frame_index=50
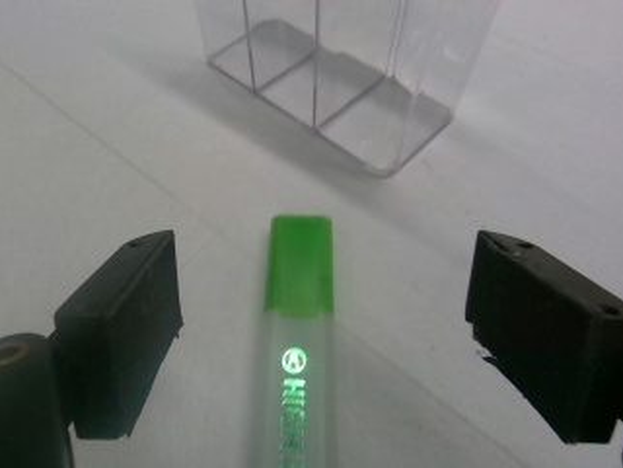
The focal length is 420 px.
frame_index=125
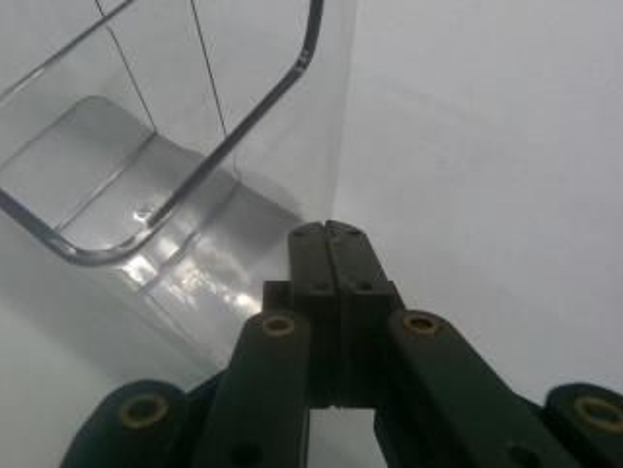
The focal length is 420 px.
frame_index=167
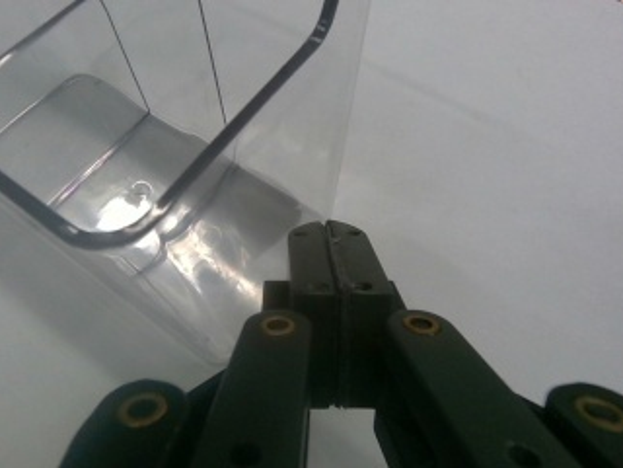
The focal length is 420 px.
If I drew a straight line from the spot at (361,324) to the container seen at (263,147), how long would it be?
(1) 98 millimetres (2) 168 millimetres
1

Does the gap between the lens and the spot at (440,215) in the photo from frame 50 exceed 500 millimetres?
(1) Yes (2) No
2

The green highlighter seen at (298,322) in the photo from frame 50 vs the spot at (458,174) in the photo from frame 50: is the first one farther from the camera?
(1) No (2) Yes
1

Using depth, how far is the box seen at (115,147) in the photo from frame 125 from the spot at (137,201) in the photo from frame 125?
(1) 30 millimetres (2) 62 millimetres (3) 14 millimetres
1

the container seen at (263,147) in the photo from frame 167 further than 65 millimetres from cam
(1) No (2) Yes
2

